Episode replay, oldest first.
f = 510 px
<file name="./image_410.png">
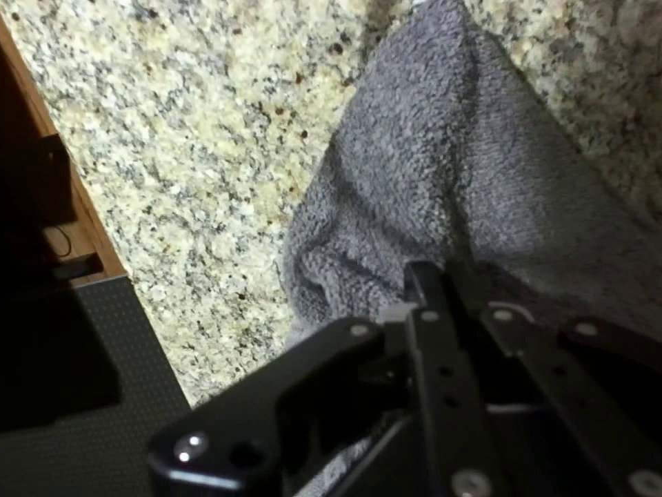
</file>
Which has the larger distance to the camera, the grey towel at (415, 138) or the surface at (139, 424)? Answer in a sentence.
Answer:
From the camera's viewpoint, the farther of the grey towel at (415, 138) and the surface at (139, 424) is the surface at (139, 424).
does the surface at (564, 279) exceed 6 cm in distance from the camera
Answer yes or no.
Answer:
yes
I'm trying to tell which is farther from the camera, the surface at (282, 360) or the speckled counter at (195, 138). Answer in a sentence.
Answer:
Of the two, the surface at (282, 360) and the speckled counter at (195, 138), the farther is the speckled counter at (195, 138).
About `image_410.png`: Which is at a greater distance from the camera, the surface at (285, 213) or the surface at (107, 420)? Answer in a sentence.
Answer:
For the surface at (285, 213) versus the surface at (107, 420), the deeper object is the surface at (107, 420).
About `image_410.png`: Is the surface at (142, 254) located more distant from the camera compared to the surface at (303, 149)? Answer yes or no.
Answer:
yes
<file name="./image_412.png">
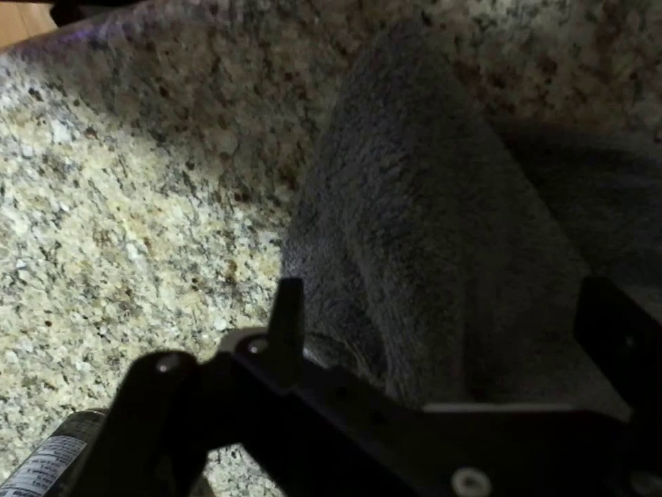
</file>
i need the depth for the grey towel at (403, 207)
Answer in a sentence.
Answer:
The depth of the grey towel at (403, 207) is 19.0 cm.
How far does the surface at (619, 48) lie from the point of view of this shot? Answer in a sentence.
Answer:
The distance from the camera to the surface at (619, 48) comes out to 23.8 cm.
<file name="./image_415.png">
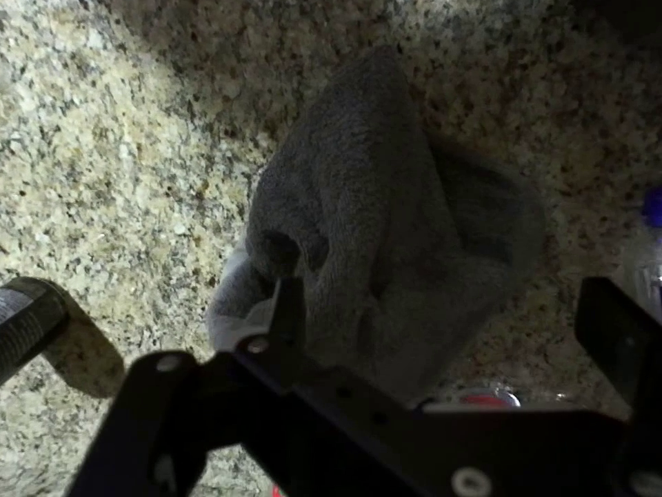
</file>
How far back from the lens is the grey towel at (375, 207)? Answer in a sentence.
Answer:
The z-distance from the camera to the grey towel at (375, 207) is 29.5 cm.
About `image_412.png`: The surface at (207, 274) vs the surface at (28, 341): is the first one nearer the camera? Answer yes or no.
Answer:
yes
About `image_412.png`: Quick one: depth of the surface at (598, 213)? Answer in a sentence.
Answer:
Seen from the camera, the surface at (598, 213) lies at a depth of 24.9 cm.
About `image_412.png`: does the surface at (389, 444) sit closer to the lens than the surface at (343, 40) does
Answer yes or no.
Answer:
yes
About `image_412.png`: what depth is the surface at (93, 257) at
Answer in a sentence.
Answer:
The z-distance from the camera to the surface at (93, 257) is 34.6 cm.
